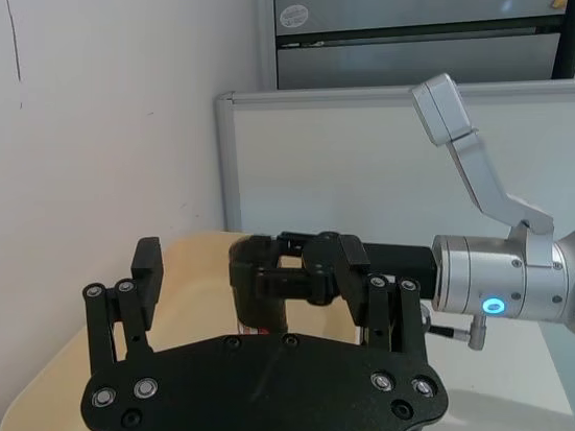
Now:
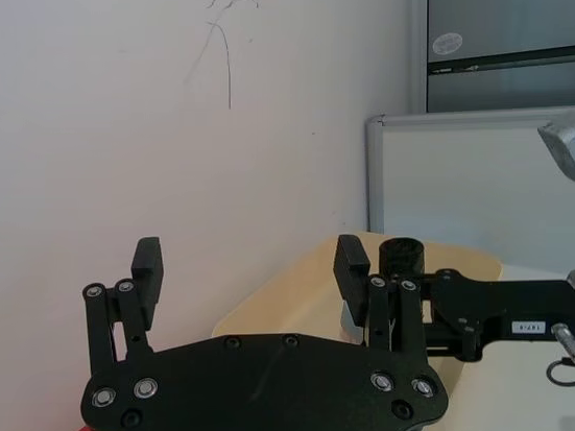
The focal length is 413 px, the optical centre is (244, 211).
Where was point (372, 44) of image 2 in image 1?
[216, 9]
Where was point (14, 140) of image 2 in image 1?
out of view
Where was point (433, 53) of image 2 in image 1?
[281, 26]
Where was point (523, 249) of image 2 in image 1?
[375, 229]
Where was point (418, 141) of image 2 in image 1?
[272, 120]
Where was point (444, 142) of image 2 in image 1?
[297, 121]
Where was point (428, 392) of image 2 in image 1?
on the gripper
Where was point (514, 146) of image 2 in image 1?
[364, 125]
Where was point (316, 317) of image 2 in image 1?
[168, 339]
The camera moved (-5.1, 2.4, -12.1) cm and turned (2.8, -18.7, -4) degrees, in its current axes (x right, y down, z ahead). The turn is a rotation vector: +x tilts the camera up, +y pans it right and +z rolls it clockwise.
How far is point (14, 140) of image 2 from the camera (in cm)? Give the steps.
In image 1: out of view, so can't triangulate
Depth by eye ≈ 34.3 cm
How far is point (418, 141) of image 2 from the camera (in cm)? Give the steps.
In image 1: (272, 120)
Lens distortion: small
With the camera's turn undone = (272, 120) rotated by (-2.8, 18.7, 4) degrees = (421, 142)
Parallax in x = 421 - 418 = 3 px, too small to triangulate
Depth by eye ≈ 86.0 cm
